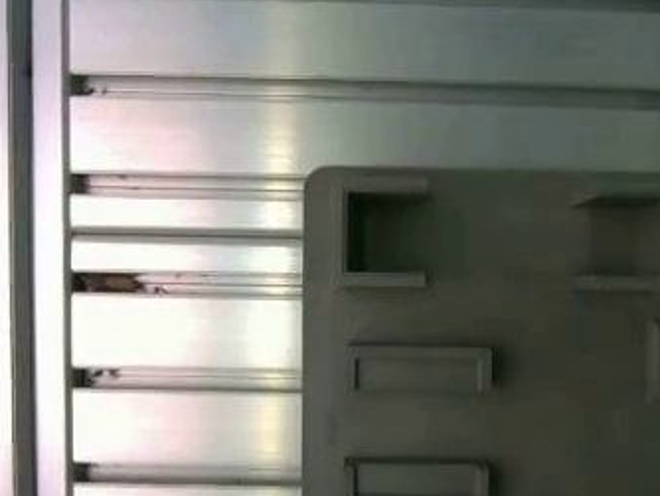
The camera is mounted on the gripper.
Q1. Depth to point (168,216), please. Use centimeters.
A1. Its depth is about 33.0 cm.

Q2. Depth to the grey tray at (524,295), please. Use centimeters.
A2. Its depth is about 31.0 cm.

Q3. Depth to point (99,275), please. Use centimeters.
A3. Its depth is about 33.3 cm.

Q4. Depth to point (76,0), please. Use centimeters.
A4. Its depth is about 33.4 cm.

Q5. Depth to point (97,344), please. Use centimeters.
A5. Its depth is about 33.0 cm.

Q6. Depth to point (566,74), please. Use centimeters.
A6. Its depth is about 31.9 cm.

